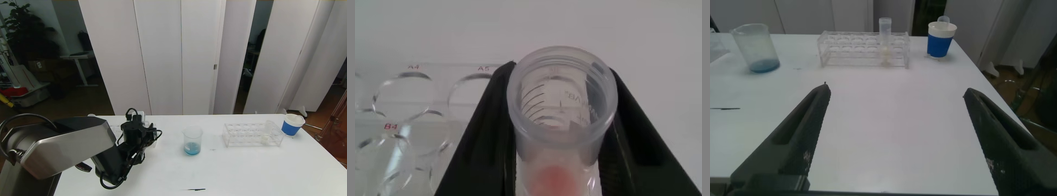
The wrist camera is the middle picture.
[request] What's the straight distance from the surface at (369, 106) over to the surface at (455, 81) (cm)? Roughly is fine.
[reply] 6cm.
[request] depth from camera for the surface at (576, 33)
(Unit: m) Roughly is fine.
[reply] 0.27m.
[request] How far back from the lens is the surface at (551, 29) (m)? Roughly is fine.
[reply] 0.27m.
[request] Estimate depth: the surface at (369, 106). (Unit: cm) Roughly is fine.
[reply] 21cm.
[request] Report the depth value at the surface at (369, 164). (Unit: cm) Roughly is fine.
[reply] 18cm.
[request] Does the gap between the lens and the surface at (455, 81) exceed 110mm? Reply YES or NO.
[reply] YES.
